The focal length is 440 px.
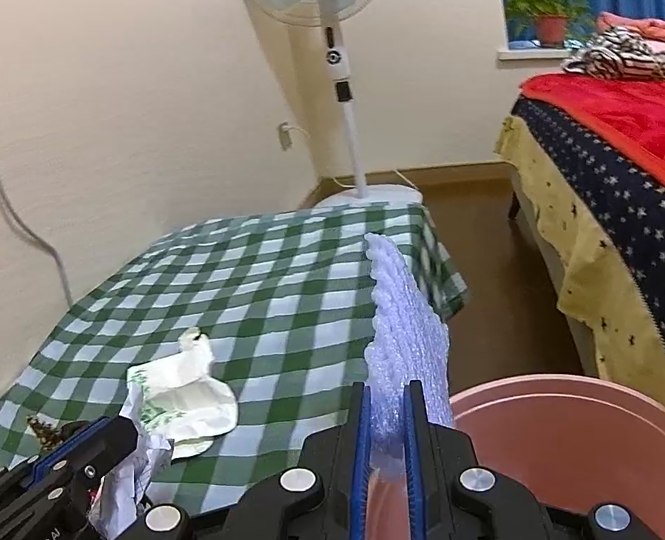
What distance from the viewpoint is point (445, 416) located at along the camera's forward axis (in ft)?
0.481

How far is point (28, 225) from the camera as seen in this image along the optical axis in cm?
49.2

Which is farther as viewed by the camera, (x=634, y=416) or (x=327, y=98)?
(x=327, y=98)

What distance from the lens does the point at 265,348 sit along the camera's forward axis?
40.2 cm

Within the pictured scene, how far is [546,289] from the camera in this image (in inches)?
38.42

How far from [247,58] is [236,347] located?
1028mm

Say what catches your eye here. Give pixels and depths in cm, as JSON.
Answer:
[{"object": "bumpy white foam sheet", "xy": [406, 322], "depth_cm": 18.1}]

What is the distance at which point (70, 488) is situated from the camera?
123 millimetres

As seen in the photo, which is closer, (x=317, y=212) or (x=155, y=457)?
(x=155, y=457)

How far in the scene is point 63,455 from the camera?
14.6cm

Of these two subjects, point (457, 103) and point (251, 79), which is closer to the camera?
point (251, 79)

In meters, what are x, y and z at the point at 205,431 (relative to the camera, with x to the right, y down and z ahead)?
(-0.101, 0.123, 0.314)

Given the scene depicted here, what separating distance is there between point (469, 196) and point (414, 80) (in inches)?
18.60

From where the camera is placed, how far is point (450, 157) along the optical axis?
158.0 cm

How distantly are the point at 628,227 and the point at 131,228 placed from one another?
0.731m

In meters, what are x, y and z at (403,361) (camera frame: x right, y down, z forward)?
(0.026, 0.034, 0.161)

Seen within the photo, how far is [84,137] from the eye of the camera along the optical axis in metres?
0.597

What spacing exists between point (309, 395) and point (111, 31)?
2.348 ft
